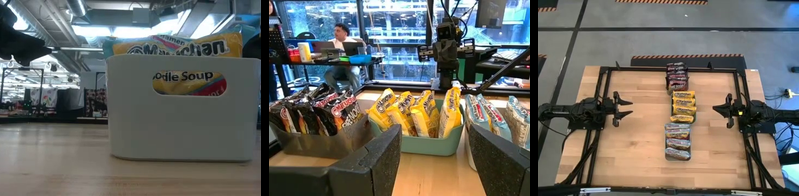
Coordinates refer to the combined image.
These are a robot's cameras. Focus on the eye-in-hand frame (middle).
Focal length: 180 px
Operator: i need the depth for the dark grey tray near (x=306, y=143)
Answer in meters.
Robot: Roughly 0.376 meters.
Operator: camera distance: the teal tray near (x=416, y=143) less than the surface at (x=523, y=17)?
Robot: yes
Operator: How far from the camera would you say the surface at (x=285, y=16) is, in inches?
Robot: Roughly 137.4 inches from the viewpoint.
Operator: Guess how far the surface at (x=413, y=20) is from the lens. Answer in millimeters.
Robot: 3071 millimeters.
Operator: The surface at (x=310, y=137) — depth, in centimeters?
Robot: The surface at (x=310, y=137) sits about 36.7 centimeters away.
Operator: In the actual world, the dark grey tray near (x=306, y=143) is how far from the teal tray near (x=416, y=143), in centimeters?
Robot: Roughly 22.3 centimeters in a straight line.
